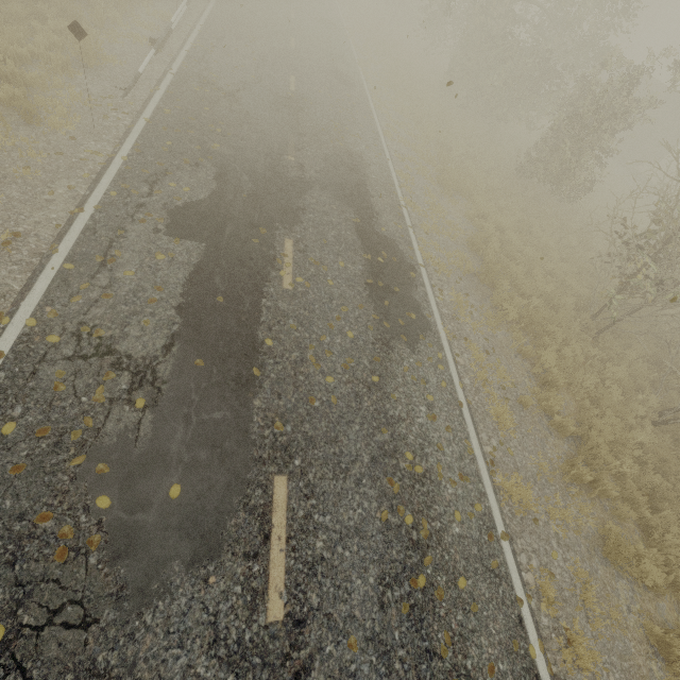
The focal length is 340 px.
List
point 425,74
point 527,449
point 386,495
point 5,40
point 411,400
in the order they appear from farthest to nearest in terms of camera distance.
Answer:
point 425,74, point 5,40, point 527,449, point 411,400, point 386,495

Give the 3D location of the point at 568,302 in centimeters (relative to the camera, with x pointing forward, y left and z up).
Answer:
(1073, -723, 119)

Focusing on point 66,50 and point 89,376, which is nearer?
point 89,376

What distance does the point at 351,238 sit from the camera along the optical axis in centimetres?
839

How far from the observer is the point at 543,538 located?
582cm

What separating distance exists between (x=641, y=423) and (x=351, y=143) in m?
12.0

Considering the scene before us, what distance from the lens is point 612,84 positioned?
1191 cm

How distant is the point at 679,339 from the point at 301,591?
593 inches

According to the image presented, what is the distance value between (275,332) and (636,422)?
31.8 feet

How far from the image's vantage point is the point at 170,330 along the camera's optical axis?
5.23 meters

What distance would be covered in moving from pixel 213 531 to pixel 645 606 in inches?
288

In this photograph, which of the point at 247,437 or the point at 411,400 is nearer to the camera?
the point at 247,437

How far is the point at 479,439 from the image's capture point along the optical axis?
6.47 metres

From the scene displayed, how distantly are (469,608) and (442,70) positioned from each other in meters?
31.5

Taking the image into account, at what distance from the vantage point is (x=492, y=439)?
21.9 ft

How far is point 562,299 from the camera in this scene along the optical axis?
10.4m

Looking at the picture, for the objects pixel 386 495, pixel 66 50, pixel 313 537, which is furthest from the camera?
pixel 66 50

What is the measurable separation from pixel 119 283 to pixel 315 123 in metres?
9.18

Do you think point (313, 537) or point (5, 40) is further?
point (5, 40)

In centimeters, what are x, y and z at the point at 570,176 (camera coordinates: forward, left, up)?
(1378, -932, 661)

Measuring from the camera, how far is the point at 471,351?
8000 mm

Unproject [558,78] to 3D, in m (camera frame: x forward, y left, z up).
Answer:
(16.34, -10.50, 12.59)

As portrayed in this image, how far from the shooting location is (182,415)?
4.57 metres
